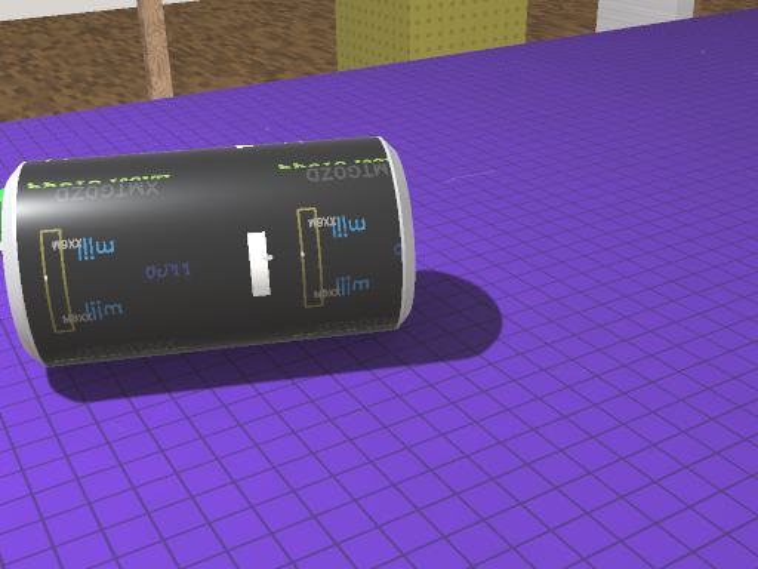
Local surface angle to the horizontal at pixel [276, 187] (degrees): 36°
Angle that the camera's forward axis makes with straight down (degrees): 64°
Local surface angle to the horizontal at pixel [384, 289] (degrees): 82°
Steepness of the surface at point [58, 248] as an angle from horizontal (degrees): 58°
